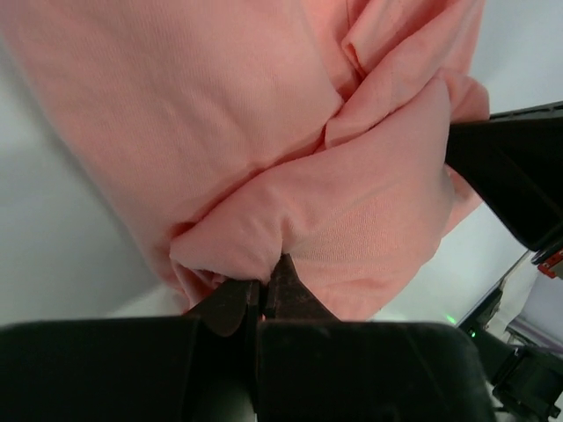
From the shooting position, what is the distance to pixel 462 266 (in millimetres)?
375

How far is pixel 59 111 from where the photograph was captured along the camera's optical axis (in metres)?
0.093

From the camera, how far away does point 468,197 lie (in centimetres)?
21.6

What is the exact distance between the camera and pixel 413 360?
3.2 cm

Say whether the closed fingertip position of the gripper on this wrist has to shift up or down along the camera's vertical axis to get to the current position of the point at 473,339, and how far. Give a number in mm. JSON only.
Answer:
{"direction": "down", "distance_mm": 165}

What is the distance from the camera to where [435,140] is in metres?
0.174

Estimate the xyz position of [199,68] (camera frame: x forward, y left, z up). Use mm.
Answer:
(105, 26, 45)

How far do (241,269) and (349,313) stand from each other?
9.1cm

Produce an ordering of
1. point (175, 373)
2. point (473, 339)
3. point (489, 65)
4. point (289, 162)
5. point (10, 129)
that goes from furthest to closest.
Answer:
point (473, 339), point (489, 65), point (289, 162), point (10, 129), point (175, 373)

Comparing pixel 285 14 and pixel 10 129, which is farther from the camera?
pixel 285 14

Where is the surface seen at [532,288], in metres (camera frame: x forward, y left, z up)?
(0.727, -0.531, -0.156)

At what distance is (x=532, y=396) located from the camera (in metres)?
0.417

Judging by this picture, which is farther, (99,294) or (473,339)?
(473,339)

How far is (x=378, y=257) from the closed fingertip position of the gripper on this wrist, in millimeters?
54

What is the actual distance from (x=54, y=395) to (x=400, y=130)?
6.22 inches

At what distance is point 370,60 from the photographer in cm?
14.8

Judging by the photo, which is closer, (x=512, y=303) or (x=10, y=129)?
(x=10, y=129)

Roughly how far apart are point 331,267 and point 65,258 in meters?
0.102

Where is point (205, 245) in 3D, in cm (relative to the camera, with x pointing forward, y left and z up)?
(11.7, 2.7, -1.0)

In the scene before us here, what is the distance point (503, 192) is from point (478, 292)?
37.1cm

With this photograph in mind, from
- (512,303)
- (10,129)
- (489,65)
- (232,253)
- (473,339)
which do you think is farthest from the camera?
(512,303)

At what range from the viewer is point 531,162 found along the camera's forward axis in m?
0.157

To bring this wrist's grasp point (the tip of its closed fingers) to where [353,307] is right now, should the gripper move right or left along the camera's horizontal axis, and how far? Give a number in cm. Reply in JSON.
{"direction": "right", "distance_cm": 4.2}

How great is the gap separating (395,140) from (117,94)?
0.115 metres

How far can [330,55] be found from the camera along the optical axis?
0.140 meters

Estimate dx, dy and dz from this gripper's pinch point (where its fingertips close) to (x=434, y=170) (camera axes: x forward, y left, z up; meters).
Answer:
(0.031, -0.085, 0.040)
